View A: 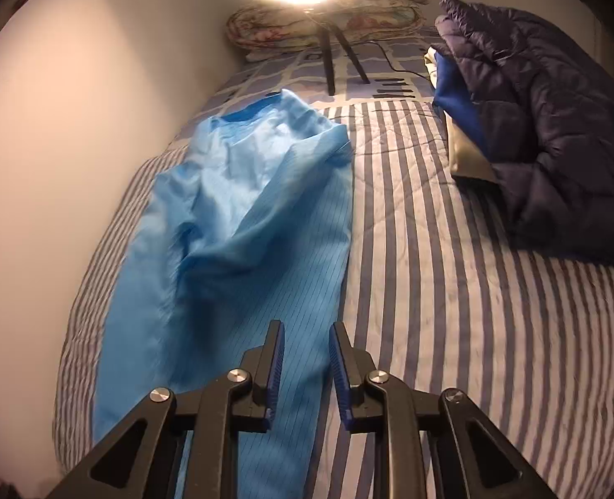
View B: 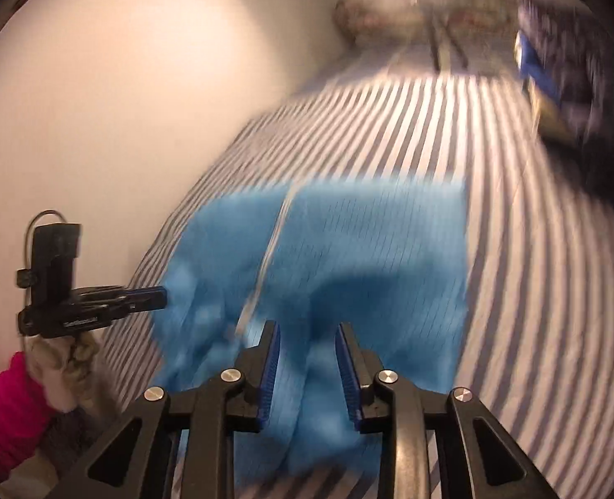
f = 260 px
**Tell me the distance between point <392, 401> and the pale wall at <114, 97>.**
63.9 cm

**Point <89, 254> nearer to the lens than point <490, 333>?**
Nope

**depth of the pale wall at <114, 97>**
35.4 cm

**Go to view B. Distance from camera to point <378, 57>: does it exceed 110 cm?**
Nope

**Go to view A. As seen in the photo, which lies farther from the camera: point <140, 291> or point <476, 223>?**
Point <140, 291>

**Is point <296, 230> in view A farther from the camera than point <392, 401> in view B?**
Yep

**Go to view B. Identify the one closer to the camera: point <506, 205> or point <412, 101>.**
Point <506, 205>

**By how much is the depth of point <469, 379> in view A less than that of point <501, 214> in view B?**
3.4 cm

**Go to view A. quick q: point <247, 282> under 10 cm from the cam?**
Nope

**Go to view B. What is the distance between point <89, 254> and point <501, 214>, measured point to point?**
69.1 cm

